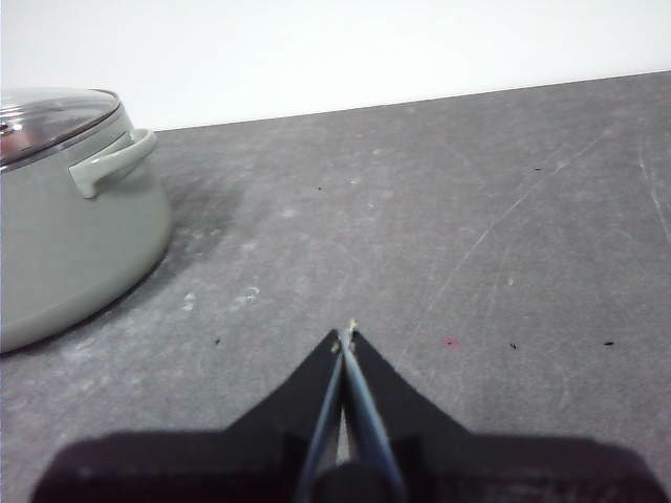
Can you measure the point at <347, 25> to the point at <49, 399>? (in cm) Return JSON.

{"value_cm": 60.8}

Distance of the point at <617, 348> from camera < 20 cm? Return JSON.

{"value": false}

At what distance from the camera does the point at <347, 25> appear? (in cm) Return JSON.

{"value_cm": 69.4}

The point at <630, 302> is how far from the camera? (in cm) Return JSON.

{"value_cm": 29.9}

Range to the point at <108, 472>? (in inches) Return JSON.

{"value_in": 2.0}

